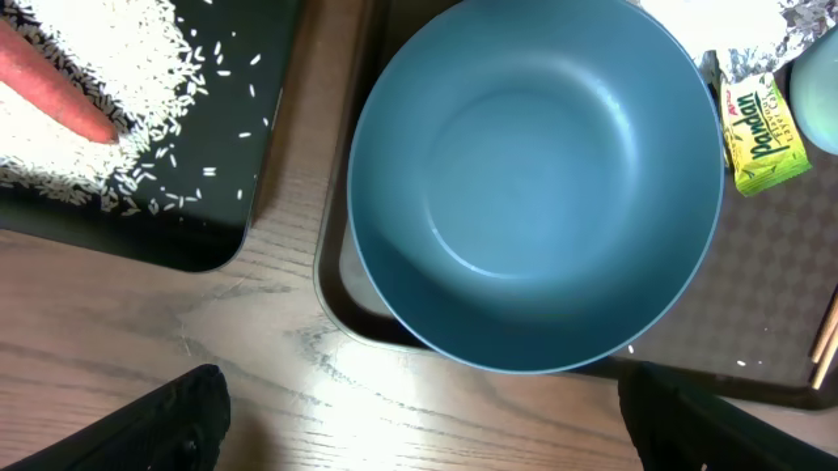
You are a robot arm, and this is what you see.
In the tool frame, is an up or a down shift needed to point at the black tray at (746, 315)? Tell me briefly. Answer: Go down.
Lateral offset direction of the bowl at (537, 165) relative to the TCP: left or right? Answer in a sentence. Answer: Compared with the jaws, the bowl at (537, 165) is off to the right.
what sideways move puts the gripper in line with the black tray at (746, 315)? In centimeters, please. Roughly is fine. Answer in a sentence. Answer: The left/right displacement of the black tray at (746, 315) relative to the tool tip is 23 cm right.
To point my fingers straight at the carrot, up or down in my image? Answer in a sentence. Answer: For the jaws to point directly at the carrot, the camera frame direction is up.
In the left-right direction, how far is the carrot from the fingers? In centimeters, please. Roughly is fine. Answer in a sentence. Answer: The lateral shift required before the jaws line up with the carrot is 19 cm left.
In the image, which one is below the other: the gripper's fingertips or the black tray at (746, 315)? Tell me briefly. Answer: The gripper's fingertips appear below the black tray at (746, 315) in the image.
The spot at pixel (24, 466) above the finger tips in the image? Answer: No.
